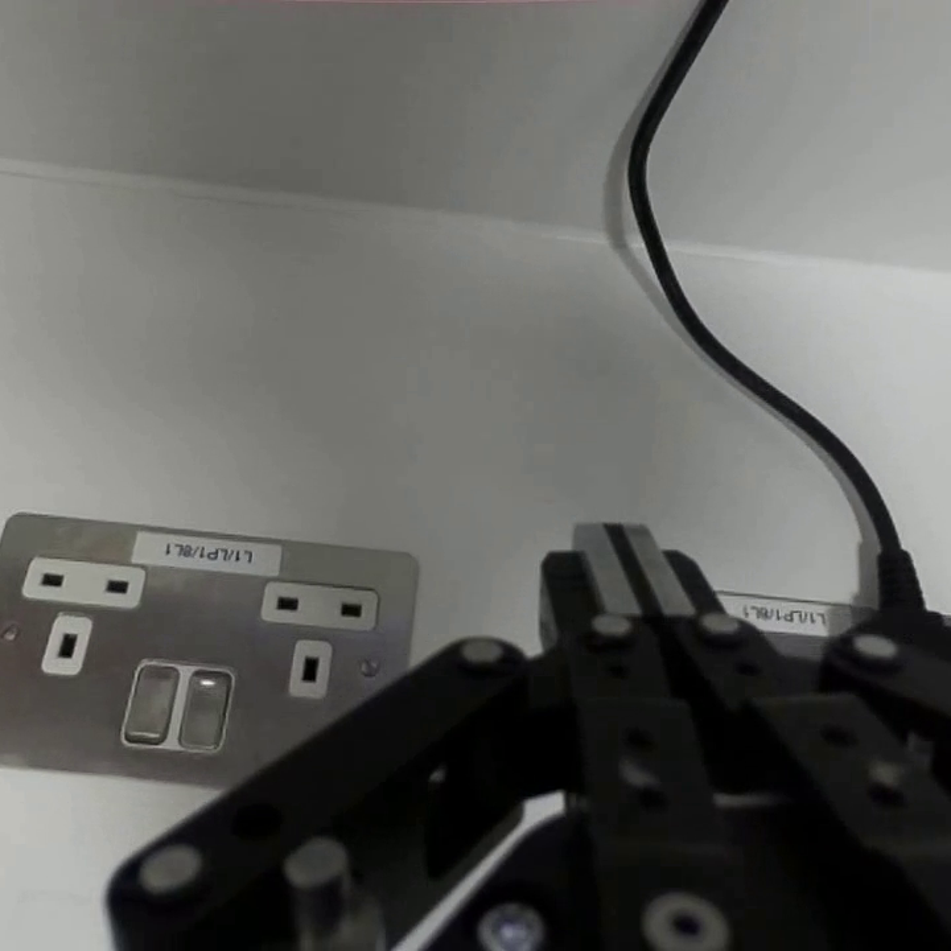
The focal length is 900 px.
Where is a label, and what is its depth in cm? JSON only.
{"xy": [229, 556], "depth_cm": 32.0}
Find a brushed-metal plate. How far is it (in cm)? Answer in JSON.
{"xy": [35, 721], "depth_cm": 28.8}
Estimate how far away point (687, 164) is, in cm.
36.2
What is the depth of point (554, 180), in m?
0.375
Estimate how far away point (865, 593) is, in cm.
33.3
